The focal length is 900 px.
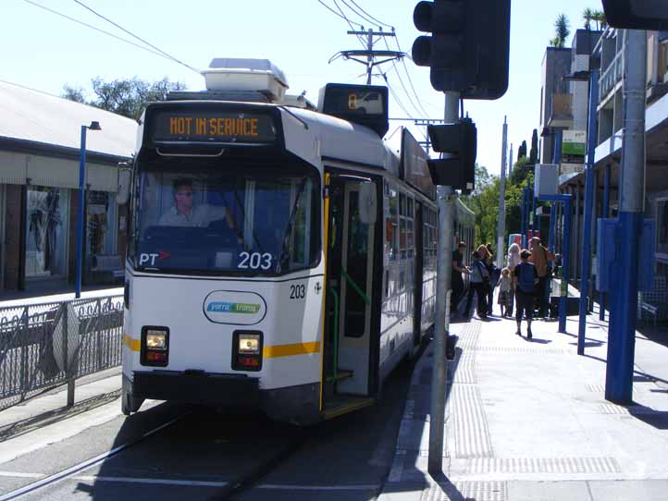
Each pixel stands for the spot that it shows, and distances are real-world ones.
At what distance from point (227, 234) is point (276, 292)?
0.69 meters

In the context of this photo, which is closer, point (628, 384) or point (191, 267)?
point (191, 267)

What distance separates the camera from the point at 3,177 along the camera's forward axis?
24062mm

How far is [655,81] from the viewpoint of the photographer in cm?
2125

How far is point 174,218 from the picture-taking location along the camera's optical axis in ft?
26.3

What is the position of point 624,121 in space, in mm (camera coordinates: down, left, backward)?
(-1477, -3318, -10344)

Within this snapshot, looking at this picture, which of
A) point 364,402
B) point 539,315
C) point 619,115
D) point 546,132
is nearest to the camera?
point 364,402

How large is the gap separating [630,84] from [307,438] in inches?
209

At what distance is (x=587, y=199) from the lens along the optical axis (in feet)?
51.8

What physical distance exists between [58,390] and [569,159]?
45.0 ft

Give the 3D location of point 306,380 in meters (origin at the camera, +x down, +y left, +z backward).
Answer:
(1.16, 0.24, -8.05)

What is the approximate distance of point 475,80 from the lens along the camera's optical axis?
23.7 ft

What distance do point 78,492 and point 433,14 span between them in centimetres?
464

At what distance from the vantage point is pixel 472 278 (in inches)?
832

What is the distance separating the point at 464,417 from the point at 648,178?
16076mm

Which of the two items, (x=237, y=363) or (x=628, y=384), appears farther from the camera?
(x=628, y=384)

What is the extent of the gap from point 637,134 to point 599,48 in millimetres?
26565

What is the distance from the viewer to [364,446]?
877cm

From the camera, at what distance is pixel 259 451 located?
8.39 meters

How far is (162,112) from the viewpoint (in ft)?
26.5

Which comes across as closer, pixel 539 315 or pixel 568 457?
pixel 568 457

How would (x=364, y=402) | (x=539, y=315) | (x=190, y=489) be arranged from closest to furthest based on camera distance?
(x=190, y=489)
(x=364, y=402)
(x=539, y=315)

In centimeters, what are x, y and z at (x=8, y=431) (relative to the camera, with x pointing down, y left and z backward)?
(180, 324, -901)
